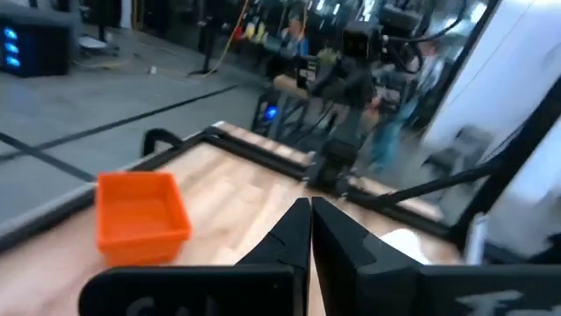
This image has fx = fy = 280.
point (99, 39) or point (91, 102) in front: point (91, 102)
point (106, 93) distance from viewpoint (m): 2.75
point (520, 76) distance from lens (m): 3.13
